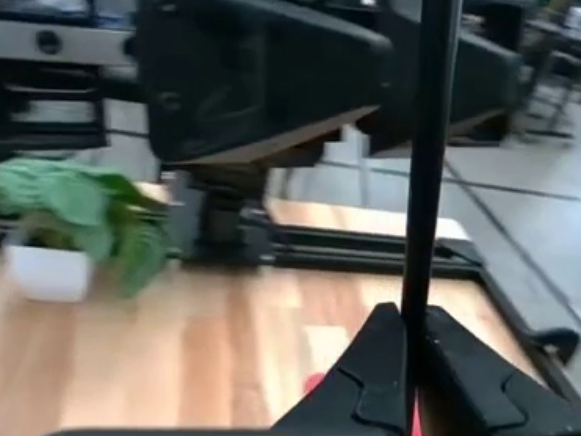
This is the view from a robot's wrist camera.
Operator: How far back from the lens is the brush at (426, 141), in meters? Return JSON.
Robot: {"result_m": 0.086}
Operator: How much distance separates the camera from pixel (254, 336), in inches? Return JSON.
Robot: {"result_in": 21.4}
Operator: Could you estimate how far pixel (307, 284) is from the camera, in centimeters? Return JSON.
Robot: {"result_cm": 64.1}
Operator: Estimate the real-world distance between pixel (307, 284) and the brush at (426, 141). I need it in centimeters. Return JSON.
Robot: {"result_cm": 56.3}
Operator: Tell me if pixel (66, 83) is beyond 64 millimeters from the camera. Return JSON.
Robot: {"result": true}
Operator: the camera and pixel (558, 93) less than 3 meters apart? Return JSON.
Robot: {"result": false}
